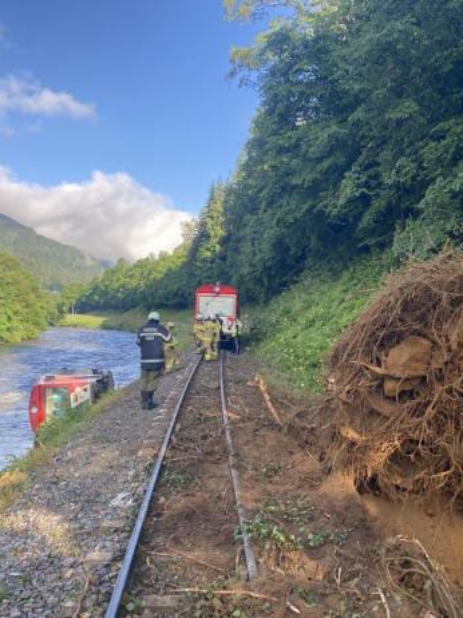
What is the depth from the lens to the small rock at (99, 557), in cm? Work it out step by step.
Edges: (83, 557), (113, 557)
True size across the view ≈ 27.4 cm
Size in the image = 113 - 83 = 30 px
Focal length ≈ 530 px
Distance = focal length · true size / size in the image = 530 · 27.4 / 30 = 484.1 cm
